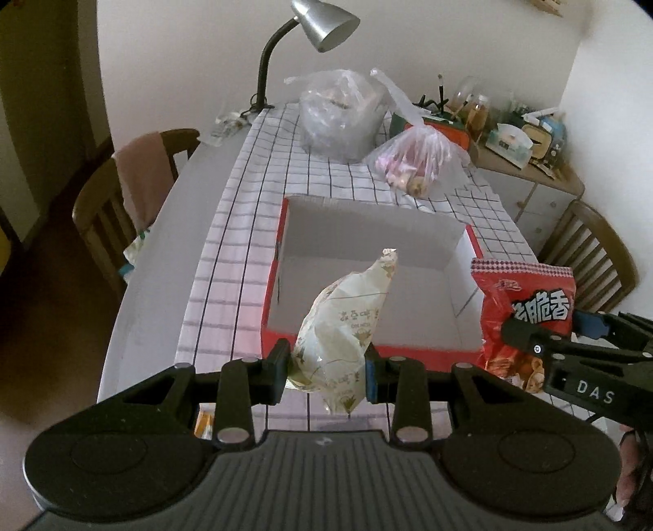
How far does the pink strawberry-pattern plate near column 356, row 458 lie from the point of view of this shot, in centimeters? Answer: no pink strawberry-pattern plate in this image
Is there an empty red box in this image? Answer: yes
Give the depth of the cream packet relative to the camera. Answer in centimeters. Answer: 12.7
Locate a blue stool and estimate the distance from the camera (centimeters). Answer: not in frame
Which object, pixel column 403, row 391 or pixel column 329, row 218, has more distance to the camera? Answer: pixel column 329, row 218
Pixel column 427, row 217 — depth, in centimeters? Answer: 42.4
